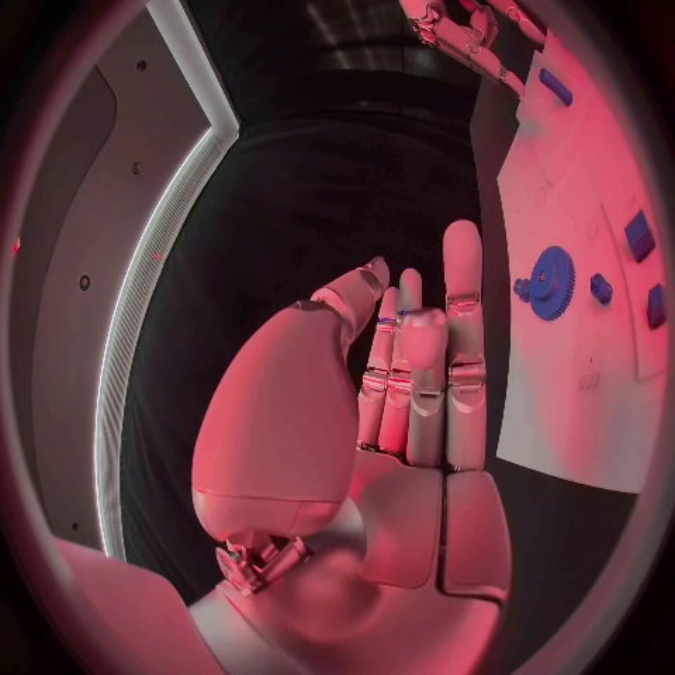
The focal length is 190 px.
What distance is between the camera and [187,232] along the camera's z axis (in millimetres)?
952

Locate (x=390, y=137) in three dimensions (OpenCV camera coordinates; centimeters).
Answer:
(26.4, -85.9, 78.7)

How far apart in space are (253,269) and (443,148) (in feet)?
3.49

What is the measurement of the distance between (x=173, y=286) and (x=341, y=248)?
1.01m

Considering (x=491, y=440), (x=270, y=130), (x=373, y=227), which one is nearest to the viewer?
(x=491, y=440)

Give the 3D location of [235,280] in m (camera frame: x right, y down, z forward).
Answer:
(-0.474, -0.211, 0.779)

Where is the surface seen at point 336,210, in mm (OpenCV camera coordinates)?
(-16, -437, 747)

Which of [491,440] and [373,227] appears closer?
[491,440]

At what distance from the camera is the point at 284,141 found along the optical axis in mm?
933

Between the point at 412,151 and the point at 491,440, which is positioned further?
the point at 412,151

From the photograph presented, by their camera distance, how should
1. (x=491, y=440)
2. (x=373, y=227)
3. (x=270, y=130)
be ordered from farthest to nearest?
(x=270, y=130) → (x=373, y=227) → (x=491, y=440)

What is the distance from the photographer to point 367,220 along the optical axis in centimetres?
71.1

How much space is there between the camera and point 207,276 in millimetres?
826

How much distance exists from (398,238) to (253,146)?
45.83 inches

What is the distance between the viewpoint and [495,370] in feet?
0.72

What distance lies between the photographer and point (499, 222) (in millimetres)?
245

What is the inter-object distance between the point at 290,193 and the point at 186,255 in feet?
2.35

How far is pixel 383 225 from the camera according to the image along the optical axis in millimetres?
695

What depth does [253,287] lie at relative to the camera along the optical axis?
29.58 inches

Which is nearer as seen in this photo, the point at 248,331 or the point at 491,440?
the point at 491,440

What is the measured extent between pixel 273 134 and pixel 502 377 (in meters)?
1.55

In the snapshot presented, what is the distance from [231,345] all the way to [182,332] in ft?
1.23

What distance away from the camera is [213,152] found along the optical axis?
39.40 inches
